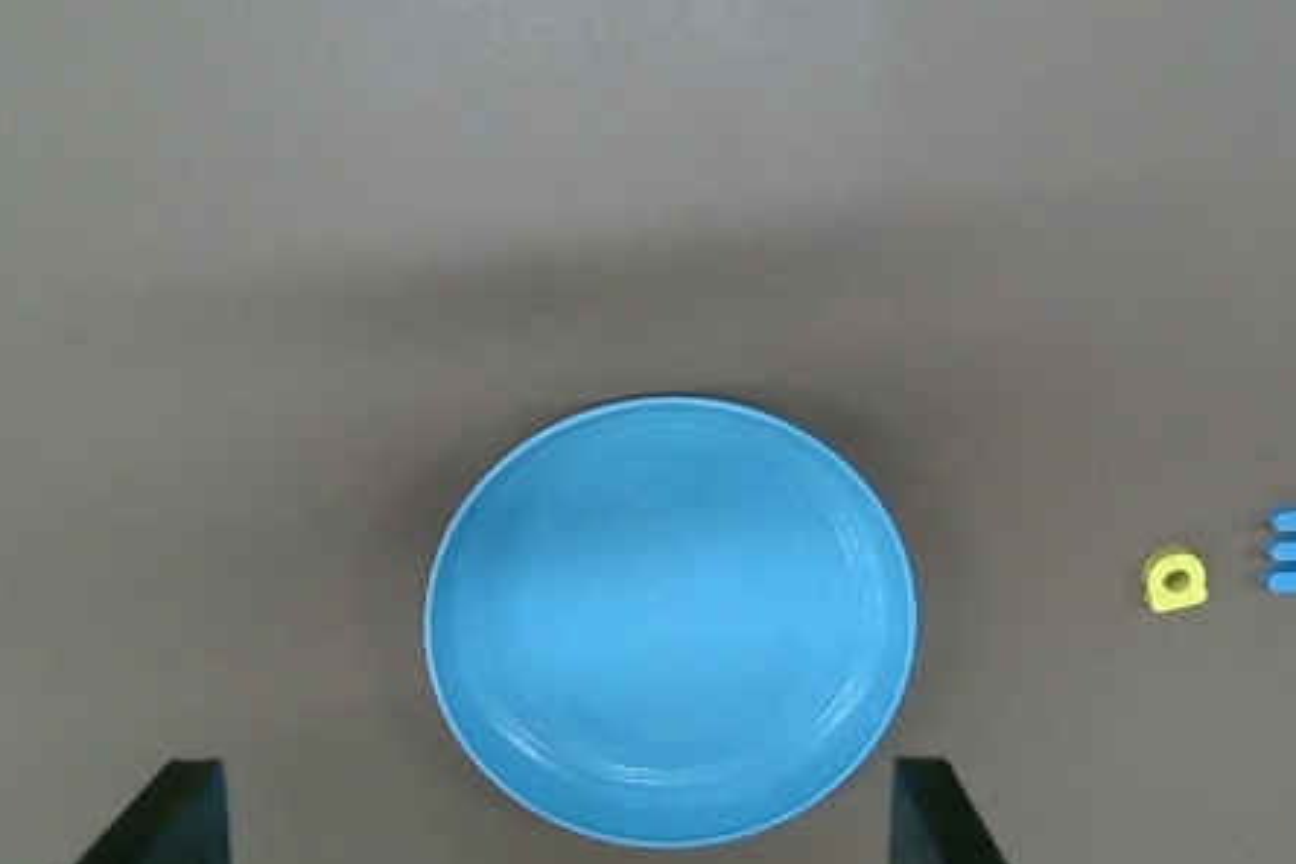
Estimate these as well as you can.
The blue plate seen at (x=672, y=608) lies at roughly 47.2 centimeters from the camera.
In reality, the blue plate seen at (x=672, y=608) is 19.5 centimeters wide.
